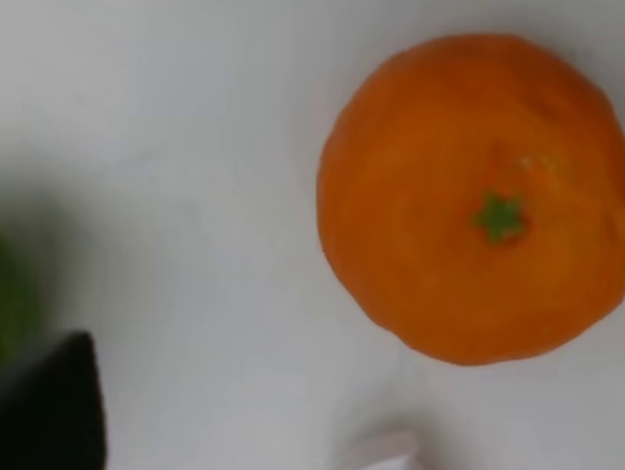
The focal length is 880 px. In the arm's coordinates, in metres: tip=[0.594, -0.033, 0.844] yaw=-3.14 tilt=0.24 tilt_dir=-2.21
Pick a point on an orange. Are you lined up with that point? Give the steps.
Orange: at (483, 199)
Where the gripper would land: (382, 224)
Gap right in the image ≈ 0.021 m
Gap up in the image ≈ 0.006 m
Image right, in the arm's axes = (cos(yaw), sin(yaw)) = (cos(-3.14), sin(-3.14)) = (-1.000, -0.002)
Image up, in the arm's axes = (-sin(yaw), cos(yaw)) = (0.002, -1.000)
Move = gap right × image right + gap up × image up = 0.021 × (-1.000, -0.002) + 0.006 × (0.002, -1.000) = (-0.021, -0.006) m
New position = tip + move = (0.594, -0.033) + (-0.021, -0.006) = (0.573, -0.039) m
Length of the move = √((-0.021)² + (-0.006)²) = 0.022 m
Lined up (within 0.02 m)? 0.022 ≥ 0.02, so no
